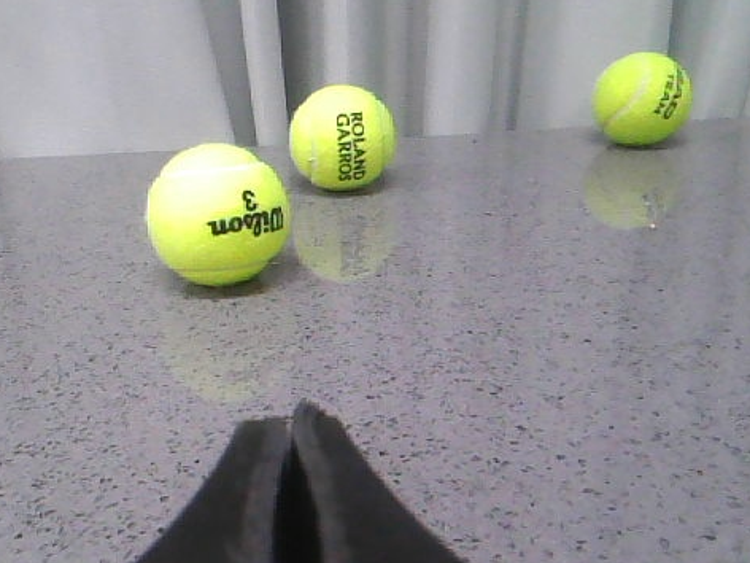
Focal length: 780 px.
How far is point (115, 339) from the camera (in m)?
0.34
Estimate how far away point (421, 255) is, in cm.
40.8
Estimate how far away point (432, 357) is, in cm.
31.2
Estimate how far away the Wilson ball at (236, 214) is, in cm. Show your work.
True size ≈ 6.7 cm
Edge pixels: (146, 214), (289, 214)
Size in pixels = 289 - 146 = 143 px
Distance = focal length * true size / size in pixels = 780 * 6.7 / 143 = 36.5 cm
